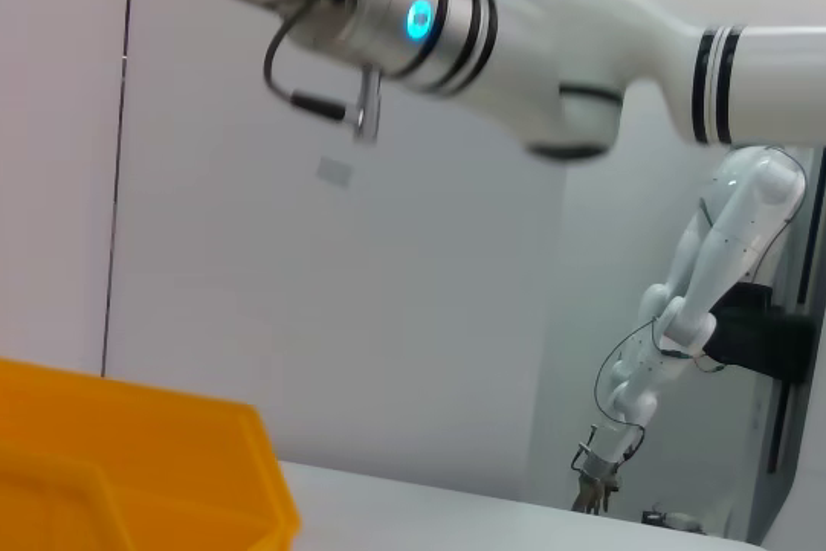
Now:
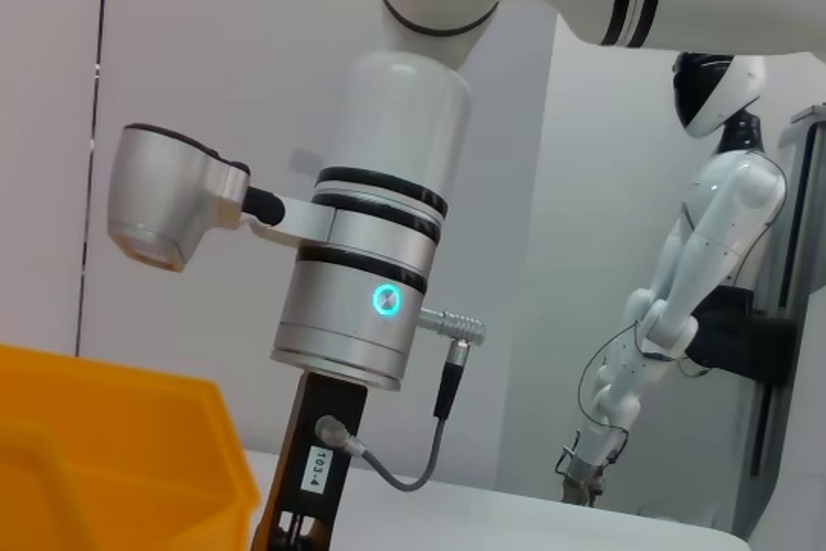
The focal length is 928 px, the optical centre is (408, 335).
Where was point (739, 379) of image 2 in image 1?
[757, 375]
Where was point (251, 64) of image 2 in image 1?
[277, 75]
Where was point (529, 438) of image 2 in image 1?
[544, 434]
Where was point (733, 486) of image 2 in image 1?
[750, 482]
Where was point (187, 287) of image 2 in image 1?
[214, 297]
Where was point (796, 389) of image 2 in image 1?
[814, 387]
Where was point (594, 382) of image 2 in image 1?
[610, 378]
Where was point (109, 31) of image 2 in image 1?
[135, 41]
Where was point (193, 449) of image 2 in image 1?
[232, 474]
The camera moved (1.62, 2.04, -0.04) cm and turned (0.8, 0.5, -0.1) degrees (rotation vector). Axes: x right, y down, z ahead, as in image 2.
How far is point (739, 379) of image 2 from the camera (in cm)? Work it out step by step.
In image 1: (757, 375)
Lens distortion: small
Corrected for the turn = (757, 375) rotated by (-0.8, -0.5, 0.1) degrees = (748, 388)
Parallax in x = 748 - 739 = 9 px, too small to triangulate
Estimated depth ≈ 209.0 cm
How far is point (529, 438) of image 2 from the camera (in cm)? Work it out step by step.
In image 1: (544, 434)
Lens distortion: small
Corrected for the turn = (544, 434) rotated by (-0.8, -0.5, 0.1) degrees = (536, 447)
Parallax in y = 447 - 438 = 9 px, too small to triangulate
Estimated depth ≈ 237.2 cm
